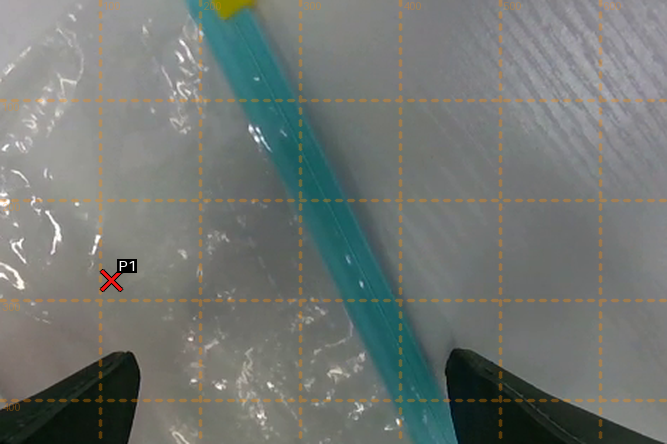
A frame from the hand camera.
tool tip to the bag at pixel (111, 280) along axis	0.030 metres
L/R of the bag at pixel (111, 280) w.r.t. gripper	left
